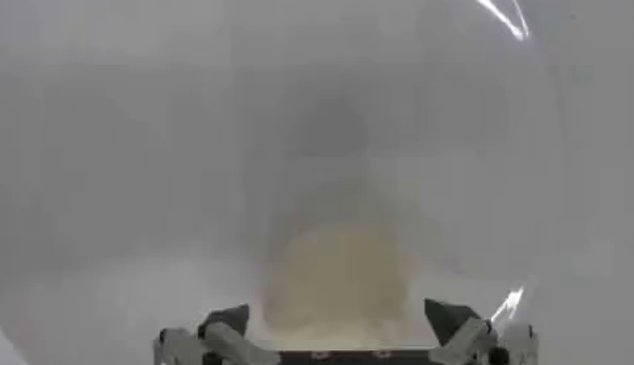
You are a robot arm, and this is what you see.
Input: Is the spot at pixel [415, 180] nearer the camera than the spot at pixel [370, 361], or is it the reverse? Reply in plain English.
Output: The spot at pixel [370, 361] is in front.
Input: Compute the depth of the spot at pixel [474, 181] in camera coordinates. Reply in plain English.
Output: It's about 26.1 centimetres away.
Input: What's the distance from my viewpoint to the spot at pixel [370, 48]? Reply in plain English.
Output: Depth: 24.7 centimetres.
